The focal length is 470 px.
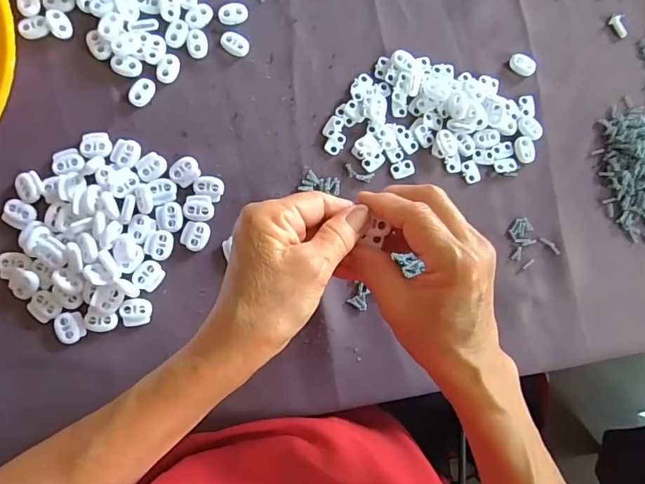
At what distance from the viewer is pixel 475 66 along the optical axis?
39.5cm

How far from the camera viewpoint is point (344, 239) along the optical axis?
0.26 metres

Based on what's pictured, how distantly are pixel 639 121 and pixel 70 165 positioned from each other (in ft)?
1.52

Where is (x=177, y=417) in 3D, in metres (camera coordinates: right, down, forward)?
(-0.073, 0.089, 0.236)

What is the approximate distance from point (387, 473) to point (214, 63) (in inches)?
13.31

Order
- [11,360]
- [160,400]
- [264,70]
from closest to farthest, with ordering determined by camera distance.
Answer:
[160,400] < [11,360] < [264,70]

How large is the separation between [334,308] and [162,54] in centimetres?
23.7

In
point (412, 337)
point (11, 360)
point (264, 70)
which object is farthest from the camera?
point (264, 70)

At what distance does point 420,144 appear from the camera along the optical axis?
379 millimetres

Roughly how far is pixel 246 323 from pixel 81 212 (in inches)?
7.08

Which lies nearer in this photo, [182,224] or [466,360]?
[466,360]

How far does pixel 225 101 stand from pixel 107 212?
0.12 m

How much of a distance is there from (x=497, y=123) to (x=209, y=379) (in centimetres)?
30.3

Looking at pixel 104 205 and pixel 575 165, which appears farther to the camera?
pixel 575 165

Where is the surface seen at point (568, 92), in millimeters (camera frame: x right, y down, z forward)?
(215, -131, 406)

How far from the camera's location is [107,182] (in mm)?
343

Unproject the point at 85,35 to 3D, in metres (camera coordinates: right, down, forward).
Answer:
(-0.179, -0.157, 0.355)

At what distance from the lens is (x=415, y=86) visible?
0.38 metres

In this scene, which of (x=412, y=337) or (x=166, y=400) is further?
(x=412, y=337)

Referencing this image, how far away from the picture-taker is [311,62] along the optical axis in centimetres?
38.0

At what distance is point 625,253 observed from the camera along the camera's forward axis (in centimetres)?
39.5

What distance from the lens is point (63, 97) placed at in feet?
1.16

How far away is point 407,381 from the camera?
0.35 m
